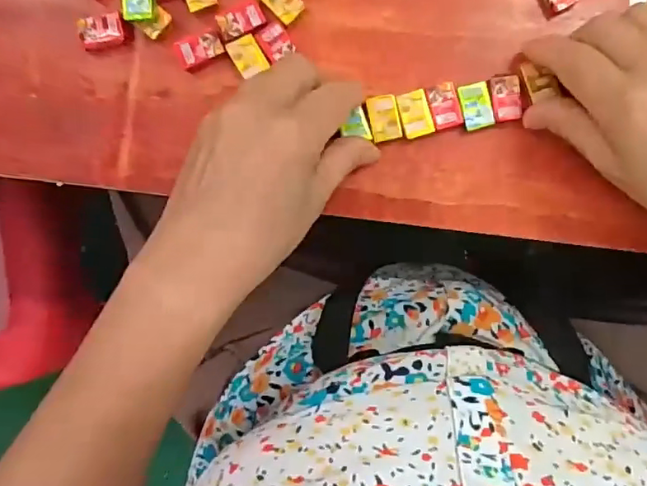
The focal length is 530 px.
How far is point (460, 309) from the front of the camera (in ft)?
1.101

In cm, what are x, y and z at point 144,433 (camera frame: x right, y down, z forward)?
(-8.1, 8.6, 25.9)

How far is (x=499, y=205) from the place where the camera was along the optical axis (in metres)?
0.297

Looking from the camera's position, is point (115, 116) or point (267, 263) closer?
point (267, 263)

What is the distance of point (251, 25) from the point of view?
29.1 cm

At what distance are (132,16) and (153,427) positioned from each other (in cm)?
20.9

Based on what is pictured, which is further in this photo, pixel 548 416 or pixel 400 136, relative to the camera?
pixel 400 136

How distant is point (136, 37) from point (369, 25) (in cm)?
13.4

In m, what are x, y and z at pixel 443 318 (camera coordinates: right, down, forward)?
(0.078, 0.047, 0.339)

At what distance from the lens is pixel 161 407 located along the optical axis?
0.849 ft

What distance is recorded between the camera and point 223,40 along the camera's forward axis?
29.2 cm

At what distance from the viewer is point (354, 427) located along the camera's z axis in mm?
234

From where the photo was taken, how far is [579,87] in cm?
23.2

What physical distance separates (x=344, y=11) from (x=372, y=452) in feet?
0.746

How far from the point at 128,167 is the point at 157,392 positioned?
13.2cm

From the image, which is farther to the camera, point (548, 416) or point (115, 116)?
point (115, 116)

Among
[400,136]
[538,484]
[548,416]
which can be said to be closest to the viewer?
[538,484]

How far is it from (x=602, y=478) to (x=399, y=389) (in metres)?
0.089

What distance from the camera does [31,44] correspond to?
31.3cm

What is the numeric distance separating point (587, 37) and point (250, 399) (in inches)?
11.48

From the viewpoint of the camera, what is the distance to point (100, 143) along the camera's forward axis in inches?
12.27

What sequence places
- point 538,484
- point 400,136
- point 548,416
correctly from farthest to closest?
point 400,136, point 548,416, point 538,484

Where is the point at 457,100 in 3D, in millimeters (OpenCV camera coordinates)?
(76, -81, 285)
